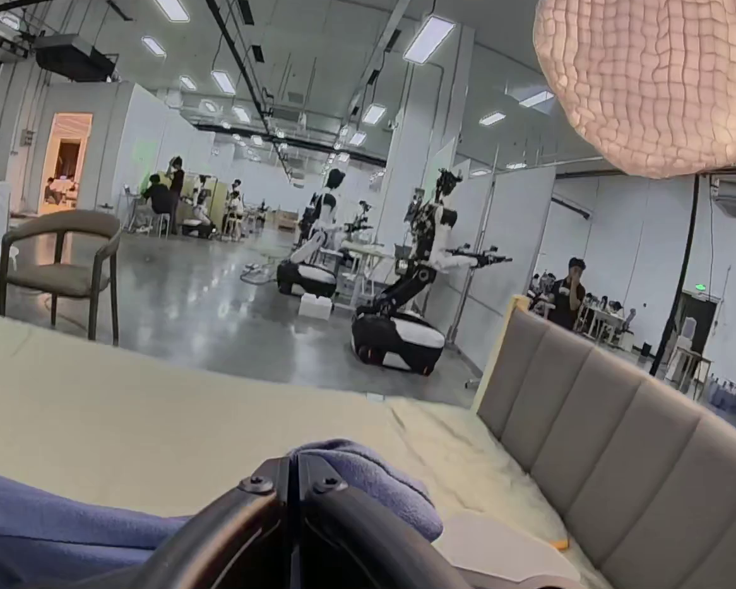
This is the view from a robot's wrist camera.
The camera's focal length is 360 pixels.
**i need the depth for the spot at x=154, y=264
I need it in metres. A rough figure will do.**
around 3.99 metres

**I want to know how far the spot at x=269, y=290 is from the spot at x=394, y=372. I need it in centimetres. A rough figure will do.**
around 209 centimetres

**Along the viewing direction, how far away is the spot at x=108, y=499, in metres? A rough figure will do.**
around 0.38 metres

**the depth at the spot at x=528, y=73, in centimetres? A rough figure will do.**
around 606 centimetres

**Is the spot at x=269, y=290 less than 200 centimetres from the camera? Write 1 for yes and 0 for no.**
0

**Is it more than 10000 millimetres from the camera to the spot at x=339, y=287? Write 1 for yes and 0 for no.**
0

